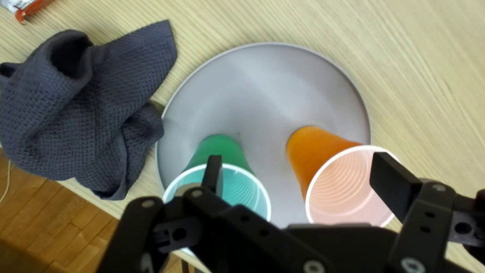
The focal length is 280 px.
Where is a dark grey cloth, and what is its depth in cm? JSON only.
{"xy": [81, 128], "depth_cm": 27.8}
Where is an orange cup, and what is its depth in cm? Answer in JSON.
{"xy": [330, 159], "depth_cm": 23.2}
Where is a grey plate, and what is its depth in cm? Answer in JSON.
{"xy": [268, 89], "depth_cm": 32.1}
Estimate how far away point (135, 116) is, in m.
0.308
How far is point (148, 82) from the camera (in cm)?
28.6
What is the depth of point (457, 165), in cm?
38.7
